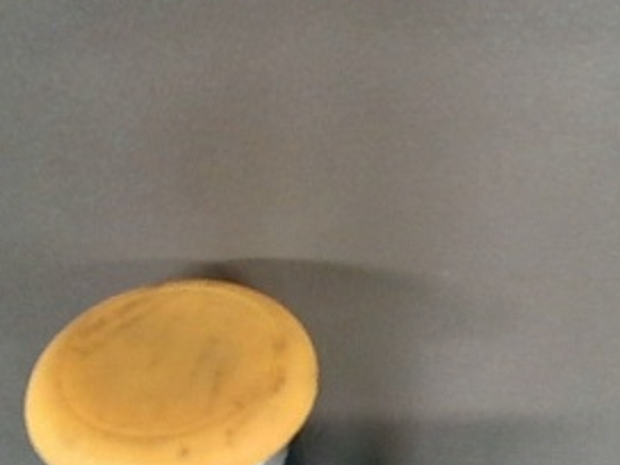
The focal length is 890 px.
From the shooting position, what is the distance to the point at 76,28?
0.407 ft

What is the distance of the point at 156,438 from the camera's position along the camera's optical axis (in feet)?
0.36

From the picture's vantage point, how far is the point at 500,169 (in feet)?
0.43

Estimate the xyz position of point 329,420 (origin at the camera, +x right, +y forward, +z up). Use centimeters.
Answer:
(0.3, 15.3, -3.3)

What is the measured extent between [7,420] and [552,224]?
10.0 cm

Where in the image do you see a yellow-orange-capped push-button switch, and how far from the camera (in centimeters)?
(183,397), 11.5 centimeters

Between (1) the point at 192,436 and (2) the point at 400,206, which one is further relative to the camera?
(2) the point at 400,206

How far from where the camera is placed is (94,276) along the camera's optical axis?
0.14m

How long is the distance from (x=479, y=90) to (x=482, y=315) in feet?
0.12

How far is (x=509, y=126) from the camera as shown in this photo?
0.13 metres

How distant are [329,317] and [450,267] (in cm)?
2.1

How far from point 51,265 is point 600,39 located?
8.9 centimetres

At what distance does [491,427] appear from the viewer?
0.15 metres

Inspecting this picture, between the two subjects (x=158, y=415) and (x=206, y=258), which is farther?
(x=206, y=258)

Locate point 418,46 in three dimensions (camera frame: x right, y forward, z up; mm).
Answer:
(15, 123, 25)

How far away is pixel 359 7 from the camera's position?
0.397 ft

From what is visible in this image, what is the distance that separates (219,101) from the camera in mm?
128
